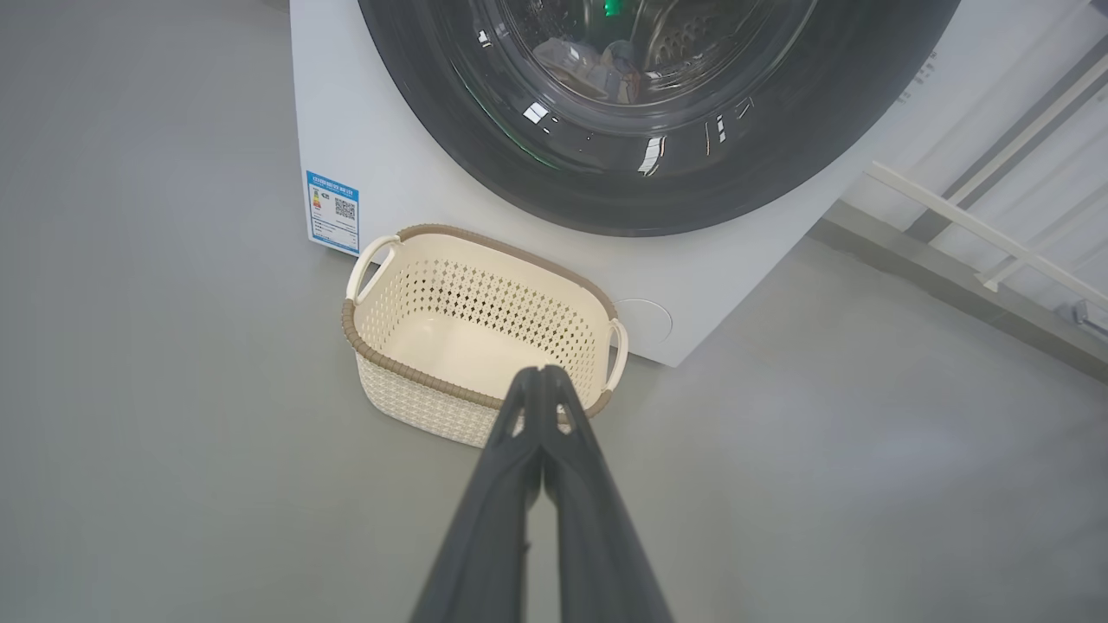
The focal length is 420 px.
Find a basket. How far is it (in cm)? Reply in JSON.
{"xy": [467, 312], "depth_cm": 57.6}
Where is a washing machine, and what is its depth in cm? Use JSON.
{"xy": [636, 135], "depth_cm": 41.6}
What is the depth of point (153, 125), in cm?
62.2
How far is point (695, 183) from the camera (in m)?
0.398
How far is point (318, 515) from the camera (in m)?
0.377
